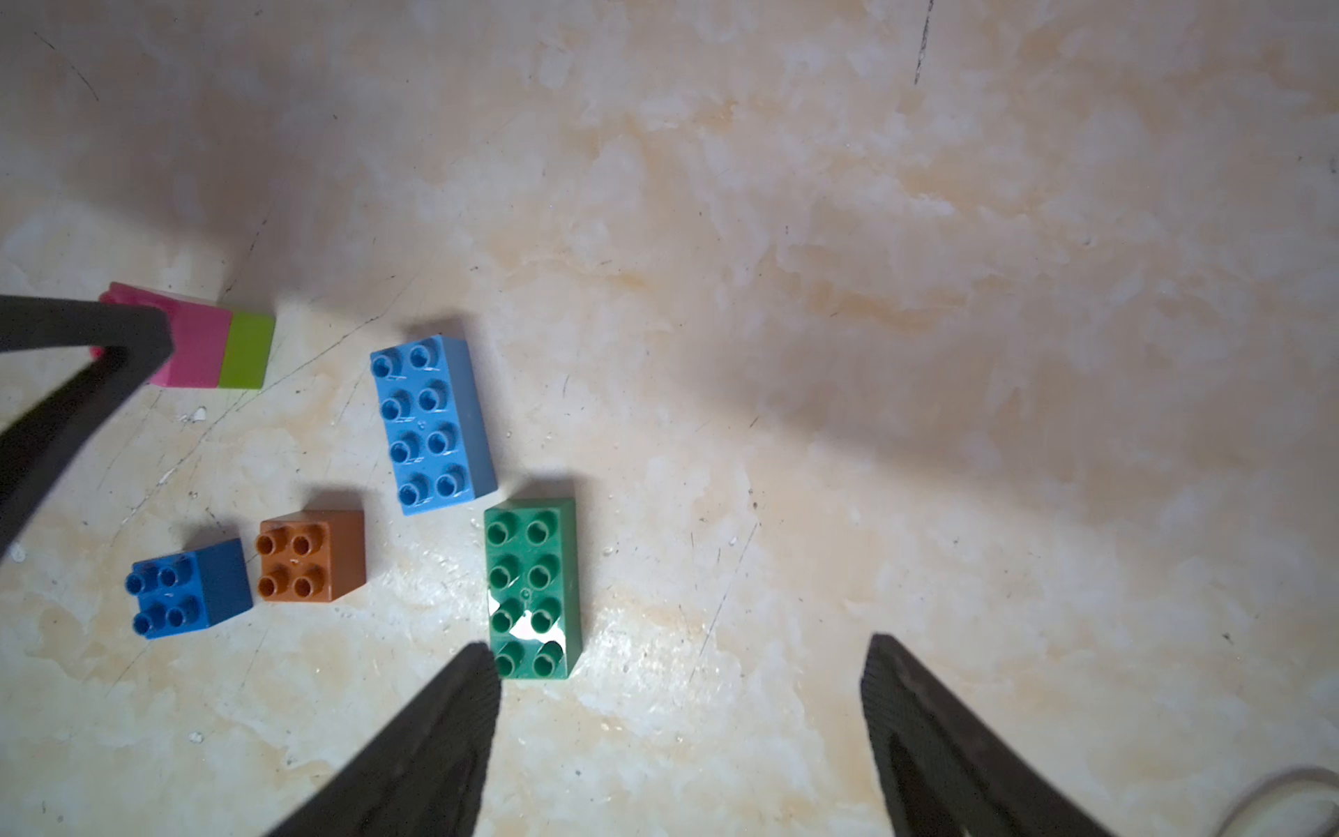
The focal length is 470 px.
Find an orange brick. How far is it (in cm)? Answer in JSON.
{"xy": [309, 545], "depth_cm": 19.7}
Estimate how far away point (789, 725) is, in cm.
19.9
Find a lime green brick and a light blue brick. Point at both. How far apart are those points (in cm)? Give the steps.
Lime green brick: pixel (253, 326), depth ~ 20.8 cm
Light blue brick: pixel (420, 373), depth ~ 19.2 cm
Difference in the image plane ~ 8.5 cm
Depth difference = 20.8 - 19.2 = 1.6 cm
Distance = sqrt(difference in the image plane**2 + depth difference**2) = sqrt(8.5**2 + 1.6**2) = 8.6 cm
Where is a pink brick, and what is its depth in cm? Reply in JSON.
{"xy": [202, 321], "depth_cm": 18.7}
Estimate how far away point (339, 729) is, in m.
0.216
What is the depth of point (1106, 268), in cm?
18.7
